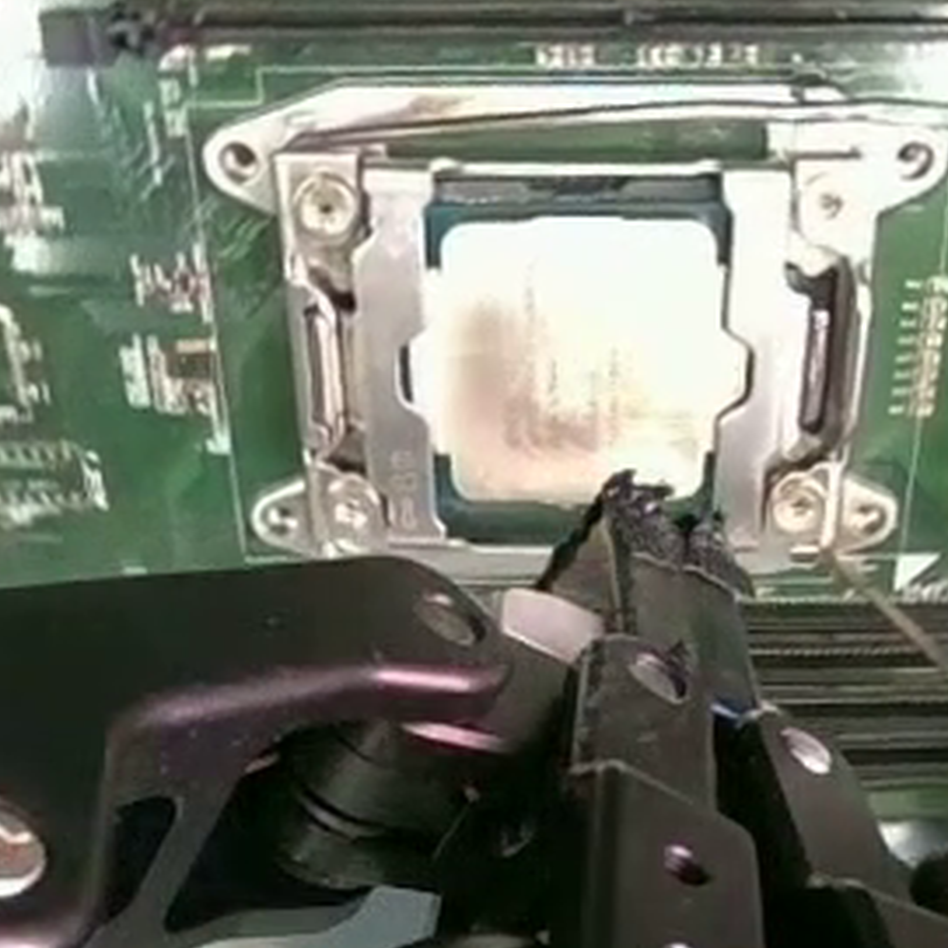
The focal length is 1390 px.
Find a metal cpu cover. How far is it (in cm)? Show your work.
Position in the image: (519, 323)
Opposite edges: (569, 504), (578, 85)
Span in the image = √((578 - 569)² + (504 - 85)²) = 419 px
Real span ≈ 6.0 cm
Distance from the camera = focal length × real span / span in the image = 1390 × 6.0 / 419 = 19.9 cm
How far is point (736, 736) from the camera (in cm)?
12.7
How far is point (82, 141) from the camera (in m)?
0.192
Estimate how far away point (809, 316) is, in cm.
19.9
